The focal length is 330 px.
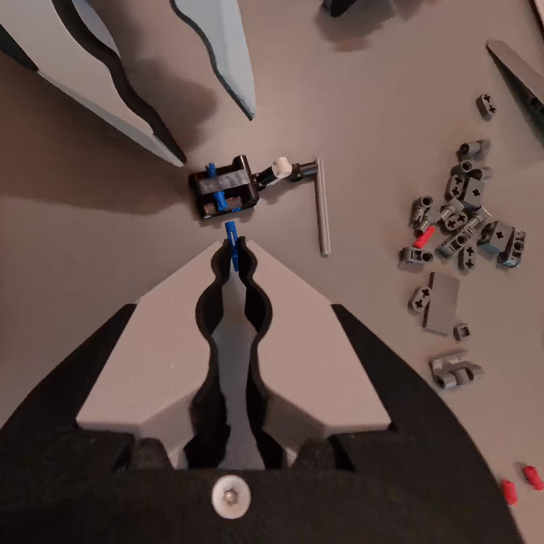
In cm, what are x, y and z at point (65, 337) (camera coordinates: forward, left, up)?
(14.7, 10.1, -3.2)

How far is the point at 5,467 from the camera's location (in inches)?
2.01

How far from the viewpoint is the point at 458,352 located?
0.193 metres

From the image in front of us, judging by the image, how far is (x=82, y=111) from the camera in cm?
16.5

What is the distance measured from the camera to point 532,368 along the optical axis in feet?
0.661

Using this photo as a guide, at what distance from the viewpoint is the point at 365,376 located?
7.6cm

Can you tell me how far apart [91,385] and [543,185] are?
271 mm

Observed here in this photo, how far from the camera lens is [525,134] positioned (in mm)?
228

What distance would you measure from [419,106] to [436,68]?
3.1 centimetres

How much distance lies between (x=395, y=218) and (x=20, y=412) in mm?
193

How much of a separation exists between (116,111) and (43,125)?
2.58 inches

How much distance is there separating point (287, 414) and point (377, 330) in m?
0.128

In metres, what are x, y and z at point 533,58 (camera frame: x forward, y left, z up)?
(0.240, -0.172, 0.143)

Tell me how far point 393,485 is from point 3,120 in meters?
0.221

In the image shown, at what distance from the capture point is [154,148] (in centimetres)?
14.7

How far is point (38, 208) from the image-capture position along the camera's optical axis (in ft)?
0.501

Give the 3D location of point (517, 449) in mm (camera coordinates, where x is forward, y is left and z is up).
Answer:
(191, -129, -95)

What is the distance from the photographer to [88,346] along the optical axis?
7.5 centimetres
